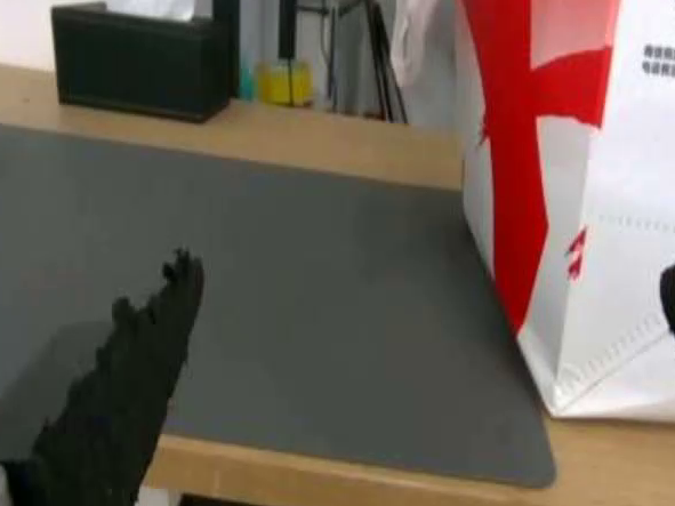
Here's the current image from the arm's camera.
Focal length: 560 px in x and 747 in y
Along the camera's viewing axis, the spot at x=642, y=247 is 0.299 meters out.
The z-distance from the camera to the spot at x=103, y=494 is 0.087 meters.
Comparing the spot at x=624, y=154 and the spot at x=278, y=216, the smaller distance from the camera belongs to the spot at x=624, y=154.
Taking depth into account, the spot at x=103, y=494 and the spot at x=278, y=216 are 0.460 meters apart.
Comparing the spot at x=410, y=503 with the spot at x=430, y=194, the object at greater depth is the spot at x=430, y=194.
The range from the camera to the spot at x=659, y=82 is 0.281 meters.
